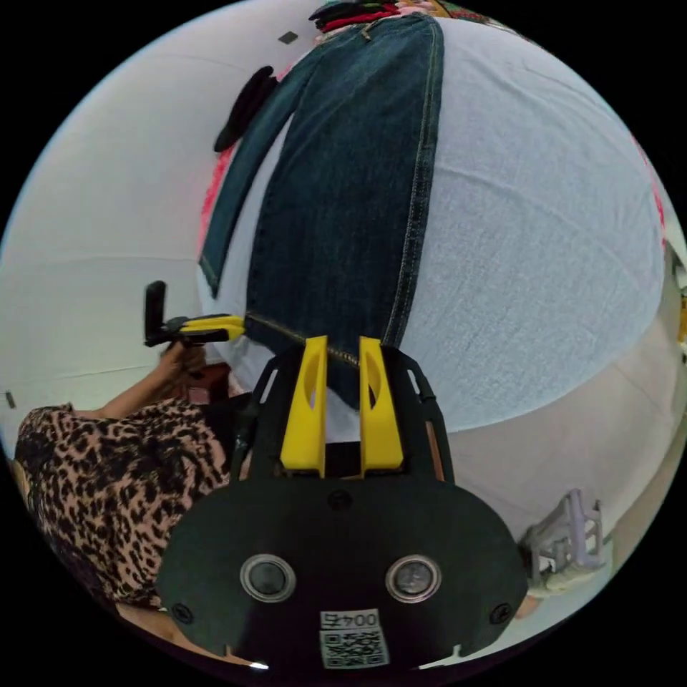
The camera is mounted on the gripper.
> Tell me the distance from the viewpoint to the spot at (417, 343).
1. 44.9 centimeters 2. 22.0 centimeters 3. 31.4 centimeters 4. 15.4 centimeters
4.
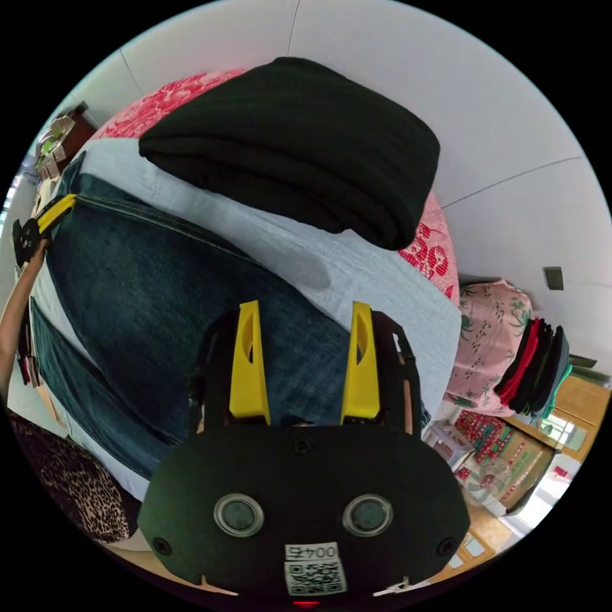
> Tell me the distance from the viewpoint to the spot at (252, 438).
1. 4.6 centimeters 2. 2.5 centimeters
1.
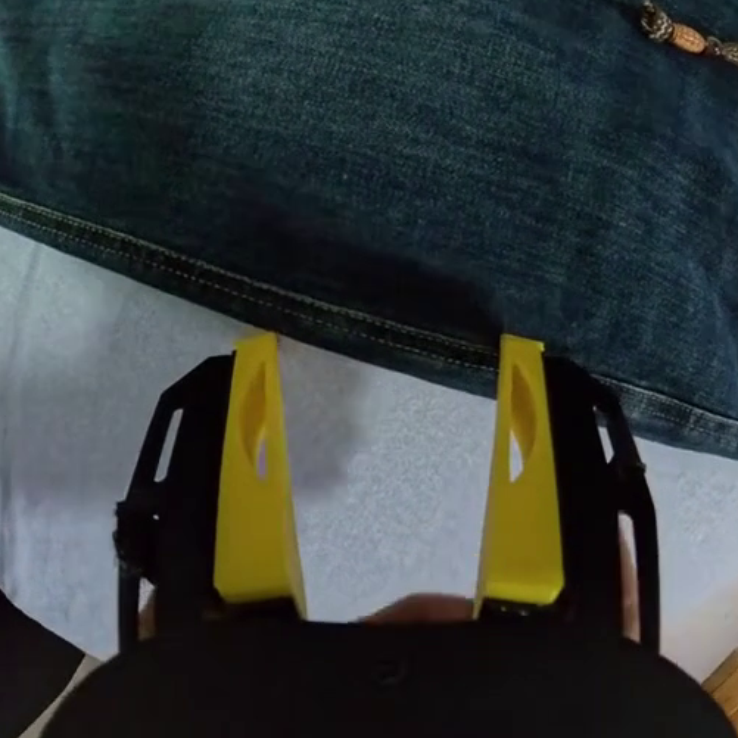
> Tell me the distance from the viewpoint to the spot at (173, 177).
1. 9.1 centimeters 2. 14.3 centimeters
2.
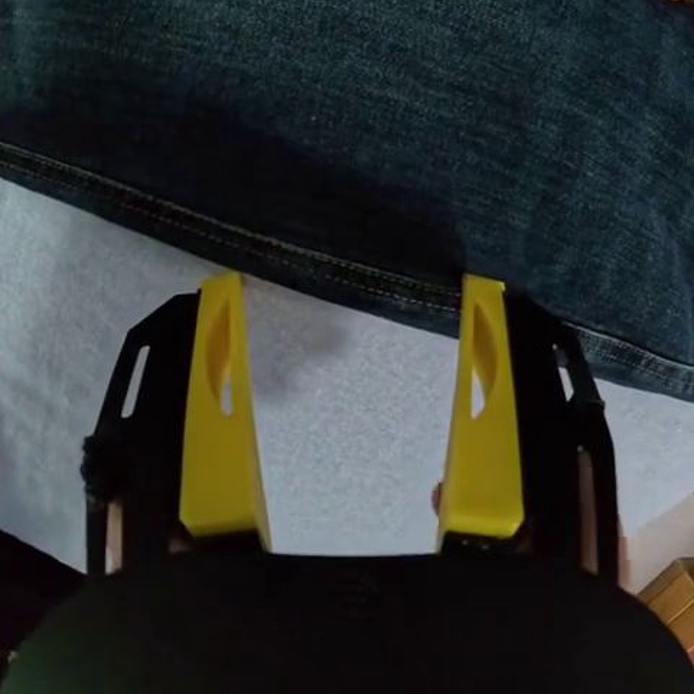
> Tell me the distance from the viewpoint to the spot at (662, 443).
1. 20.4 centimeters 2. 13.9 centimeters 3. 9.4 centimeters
1.
